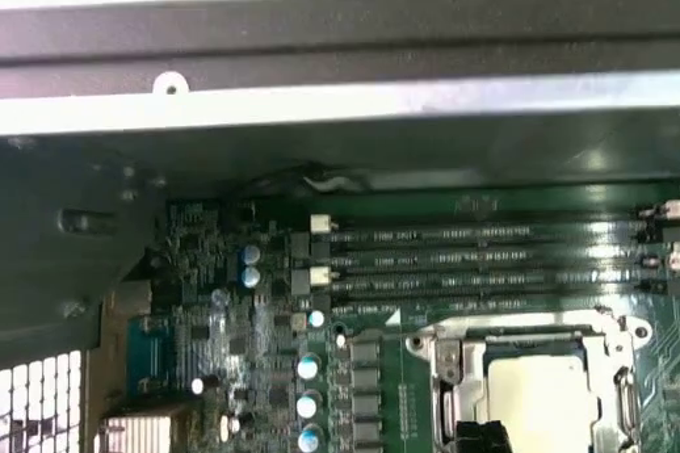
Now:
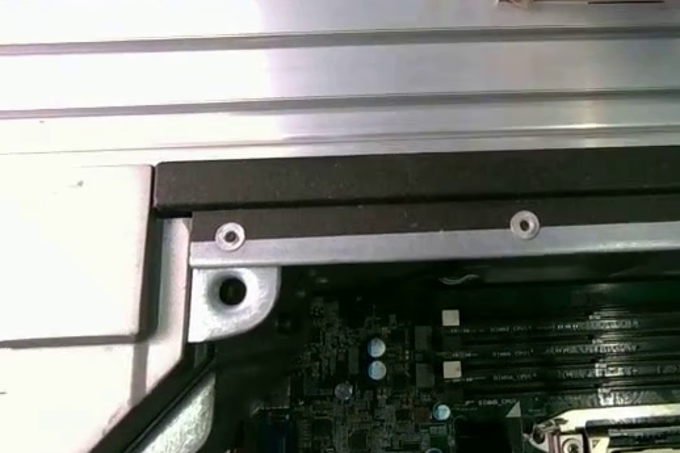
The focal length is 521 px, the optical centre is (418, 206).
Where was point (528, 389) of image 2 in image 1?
[410, 296]
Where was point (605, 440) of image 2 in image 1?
[482, 347]
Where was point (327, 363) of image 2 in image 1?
[205, 270]
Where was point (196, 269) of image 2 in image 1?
out of view
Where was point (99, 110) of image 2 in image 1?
out of view
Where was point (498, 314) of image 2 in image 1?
[381, 221]
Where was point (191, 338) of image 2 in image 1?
out of view
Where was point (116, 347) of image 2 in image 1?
out of view
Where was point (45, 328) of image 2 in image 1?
out of view
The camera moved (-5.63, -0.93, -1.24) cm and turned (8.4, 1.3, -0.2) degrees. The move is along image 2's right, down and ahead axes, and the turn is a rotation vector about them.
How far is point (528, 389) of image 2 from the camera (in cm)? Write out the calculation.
Same point in image 1: (410, 296)
Lens distortion: small
With the camera's turn undone = (410, 296) rotated by (-8.4, -1.3, 0.2) degrees = (397, 377)
Shift in x = 397 - 528 = -131 px
Pixels from centre = 397 - 418 = -21 px
Depth = (focal length · move right - pixels from centre · move ahead) / shift = (521 · (-5.63) - (-21) · (-1.24)) / (-131) = (-2933.23 - 26.04) / (-131) = -2959.27 / (-131) = 22.6 cm
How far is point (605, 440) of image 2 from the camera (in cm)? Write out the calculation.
Same point in image 1: (482, 347)
Lens distortion: small
With the camera's turn undone = (482, 347) rotated by (-8.4, -1.3, 0.2) degrees = (472, 433)
Shift in x = 472 - 605 = -133 px
Pixels from centre = 472 - 418 = 54 px
Depth = (focal length · move right - pixels from centre · move ahead) / shift = (521 · (-5.63) - 54 · (-1.24)) / (-133) = (-2933.23 - (-66.96)) / (-133) = -2866.27 / (-133) = 21.6 cm
